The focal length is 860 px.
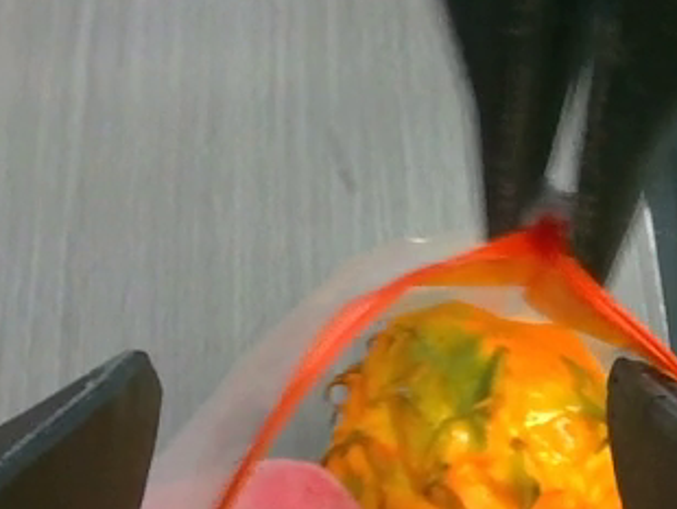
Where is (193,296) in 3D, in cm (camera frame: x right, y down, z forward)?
(-6.8, 2.0, 41.2)

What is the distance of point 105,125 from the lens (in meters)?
0.451

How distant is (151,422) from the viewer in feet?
0.497

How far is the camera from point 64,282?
0.420 m

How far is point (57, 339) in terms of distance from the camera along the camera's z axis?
0.410 metres

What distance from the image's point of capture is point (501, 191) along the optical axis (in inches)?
5.25

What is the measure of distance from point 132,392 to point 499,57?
7.6cm

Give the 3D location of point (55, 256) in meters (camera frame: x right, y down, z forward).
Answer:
(-0.136, 0.001, 0.426)

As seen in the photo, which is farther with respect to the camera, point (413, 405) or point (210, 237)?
point (210, 237)

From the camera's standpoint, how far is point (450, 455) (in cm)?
22.4

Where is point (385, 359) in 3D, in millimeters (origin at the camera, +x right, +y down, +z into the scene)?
(14, 30, 245)

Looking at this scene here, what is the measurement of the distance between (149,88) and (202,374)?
15.7 centimetres

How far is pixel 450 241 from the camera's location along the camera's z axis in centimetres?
41.1

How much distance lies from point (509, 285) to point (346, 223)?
275 mm

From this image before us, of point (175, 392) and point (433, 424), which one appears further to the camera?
point (175, 392)

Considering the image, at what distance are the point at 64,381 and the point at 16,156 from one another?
123 millimetres

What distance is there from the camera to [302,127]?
44.1 centimetres

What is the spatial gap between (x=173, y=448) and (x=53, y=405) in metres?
0.274

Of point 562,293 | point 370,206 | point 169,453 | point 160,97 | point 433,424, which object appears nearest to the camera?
point 562,293

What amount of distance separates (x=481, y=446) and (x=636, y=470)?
94 mm

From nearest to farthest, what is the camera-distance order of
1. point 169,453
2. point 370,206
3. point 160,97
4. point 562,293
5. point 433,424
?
point 562,293, point 433,424, point 169,453, point 370,206, point 160,97

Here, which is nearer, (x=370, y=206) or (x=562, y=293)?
(x=562, y=293)

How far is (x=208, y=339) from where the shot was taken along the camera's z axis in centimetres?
40.3
